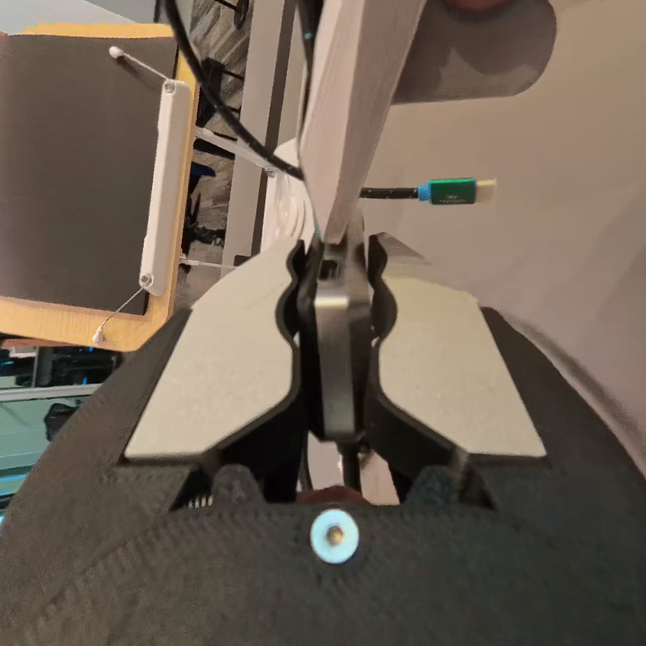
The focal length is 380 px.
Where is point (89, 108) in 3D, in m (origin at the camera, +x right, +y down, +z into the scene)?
(-0.246, -0.228, 0.384)

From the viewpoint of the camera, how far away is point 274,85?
0.56 m

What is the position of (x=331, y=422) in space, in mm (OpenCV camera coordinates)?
(2, 23, 97)

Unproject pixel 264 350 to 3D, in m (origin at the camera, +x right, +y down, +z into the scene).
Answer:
(-0.012, 0.005, 0.084)

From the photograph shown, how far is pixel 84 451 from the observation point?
0.07m

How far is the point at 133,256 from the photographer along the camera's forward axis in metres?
0.39

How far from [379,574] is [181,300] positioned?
383.9 centimetres

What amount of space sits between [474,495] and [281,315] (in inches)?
2.09

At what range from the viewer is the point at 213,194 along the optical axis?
3074 mm

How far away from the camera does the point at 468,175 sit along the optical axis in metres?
0.27

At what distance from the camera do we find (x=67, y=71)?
38.6cm

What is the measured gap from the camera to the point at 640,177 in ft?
0.61

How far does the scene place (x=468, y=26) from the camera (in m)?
0.08

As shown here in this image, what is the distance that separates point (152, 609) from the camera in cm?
4.9

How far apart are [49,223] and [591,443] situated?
0.49 meters

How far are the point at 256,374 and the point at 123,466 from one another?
0.03 metres

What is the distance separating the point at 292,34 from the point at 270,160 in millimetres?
433

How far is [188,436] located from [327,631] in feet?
0.12
